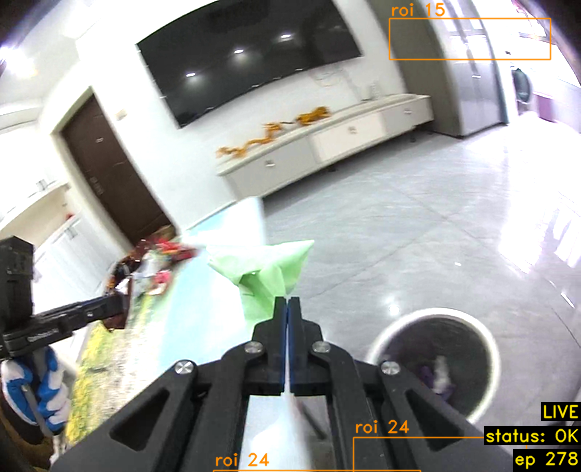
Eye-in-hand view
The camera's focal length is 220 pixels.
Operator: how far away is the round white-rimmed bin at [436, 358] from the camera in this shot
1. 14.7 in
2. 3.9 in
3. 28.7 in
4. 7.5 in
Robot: 1
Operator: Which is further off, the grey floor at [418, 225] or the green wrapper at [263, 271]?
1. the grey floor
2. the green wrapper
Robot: 1
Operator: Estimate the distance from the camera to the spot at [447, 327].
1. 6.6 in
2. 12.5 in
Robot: 2
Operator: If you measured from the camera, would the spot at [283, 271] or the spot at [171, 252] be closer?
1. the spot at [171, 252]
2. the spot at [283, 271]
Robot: 2
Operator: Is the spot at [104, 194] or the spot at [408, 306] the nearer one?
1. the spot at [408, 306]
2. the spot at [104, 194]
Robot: 1
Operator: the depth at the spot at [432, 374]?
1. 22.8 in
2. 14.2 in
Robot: 2
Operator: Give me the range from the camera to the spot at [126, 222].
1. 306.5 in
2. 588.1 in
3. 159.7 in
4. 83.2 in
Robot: 4
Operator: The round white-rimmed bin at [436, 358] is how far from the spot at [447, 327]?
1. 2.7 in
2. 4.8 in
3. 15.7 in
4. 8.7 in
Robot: 2
